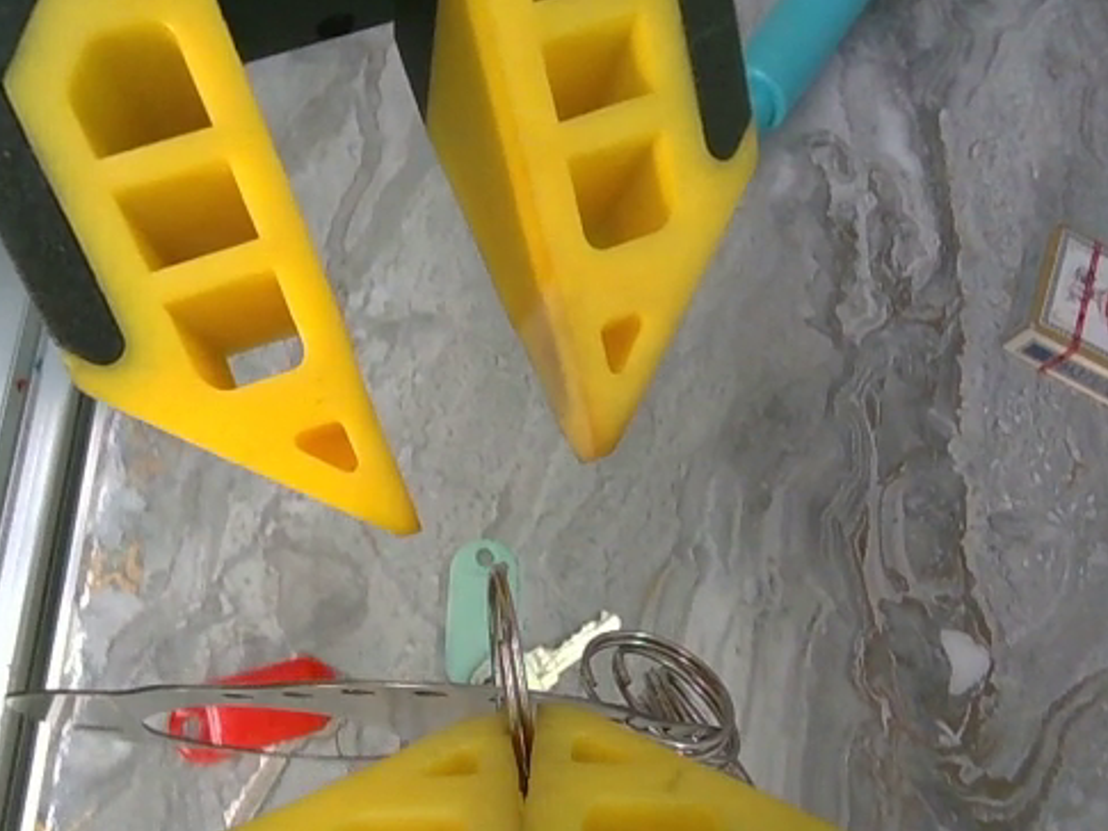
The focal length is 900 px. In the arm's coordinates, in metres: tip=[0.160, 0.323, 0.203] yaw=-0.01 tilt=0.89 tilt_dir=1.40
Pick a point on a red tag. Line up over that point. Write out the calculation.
Red tag: at (250, 713)
Spot straight below the gripper: (396, 809)
Gap right in the picture ≈ -0.043 m
Gap up in the picture ≈ 0.026 m
Picture right, in the arm's axes = (cos(yaw), sin(yaw)) = (cos(-0.01), sin(-0.01)) = (1.000, -0.010)
Picture up, in the arm's axes = (-sin(yaw), cos(yaw)) = (0.010, 1.000)
Move = gap right * picture right + gap up * picture up = -0.043 * (1.000, -0.010) + 0.026 * (0.010, 1.000) = (-0.043, 0.026) m
Goal = tip + move = (0.160, 0.323) + (-0.043, 0.026) = (0.117, 0.349) m
Distance to move = sqrt((-0.043)^2 + 0.026^2) = 0.050 m
Already lined up (within 0.02 m)? 0.050 >= 0.02, so no
